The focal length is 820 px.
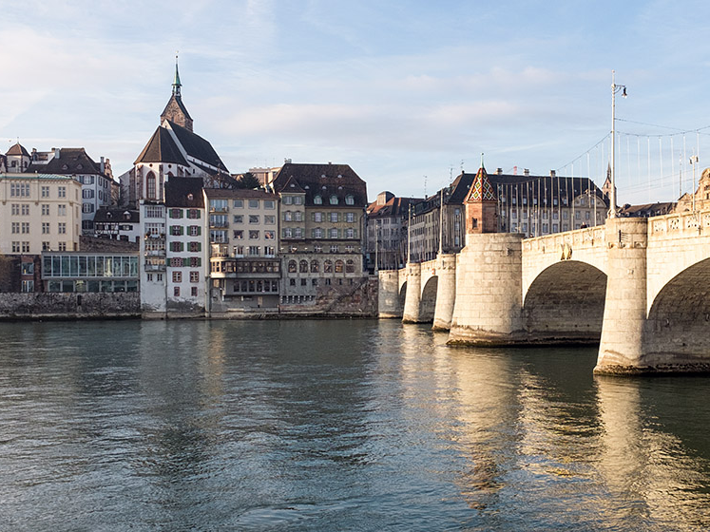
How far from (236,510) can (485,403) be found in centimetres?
1673

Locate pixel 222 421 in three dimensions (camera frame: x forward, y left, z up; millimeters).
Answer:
(30211, 4856, -5713)

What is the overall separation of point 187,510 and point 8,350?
4464 centimetres

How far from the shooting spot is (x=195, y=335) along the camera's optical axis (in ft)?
242

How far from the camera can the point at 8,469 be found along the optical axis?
23251 millimetres

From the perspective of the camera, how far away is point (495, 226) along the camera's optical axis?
61.5 meters

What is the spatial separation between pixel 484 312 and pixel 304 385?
1986cm

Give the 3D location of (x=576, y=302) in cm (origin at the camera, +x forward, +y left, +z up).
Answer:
(5541, -1494, -247)

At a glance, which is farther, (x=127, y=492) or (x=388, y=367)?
(x=388, y=367)

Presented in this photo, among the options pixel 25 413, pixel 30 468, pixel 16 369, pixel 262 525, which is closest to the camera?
pixel 262 525

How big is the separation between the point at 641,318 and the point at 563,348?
17696mm

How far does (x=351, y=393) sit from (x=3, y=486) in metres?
17.8

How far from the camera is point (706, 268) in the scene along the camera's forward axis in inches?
1313

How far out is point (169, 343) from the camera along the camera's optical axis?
65088 millimetres

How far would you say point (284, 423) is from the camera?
29.7 meters

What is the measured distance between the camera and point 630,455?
80.3ft

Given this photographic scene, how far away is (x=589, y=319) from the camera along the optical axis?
55503mm

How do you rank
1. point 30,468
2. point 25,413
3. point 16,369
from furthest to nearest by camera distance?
point 16,369 → point 25,413 → point 30,468

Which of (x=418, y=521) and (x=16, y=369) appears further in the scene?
(x=16, y=369)

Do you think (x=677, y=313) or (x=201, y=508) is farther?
(x=677, y=313)

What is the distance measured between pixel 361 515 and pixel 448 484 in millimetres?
3370

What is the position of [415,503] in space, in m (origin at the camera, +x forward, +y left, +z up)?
(20.06, -1.49, -5.81)

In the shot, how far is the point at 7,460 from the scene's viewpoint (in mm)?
24315
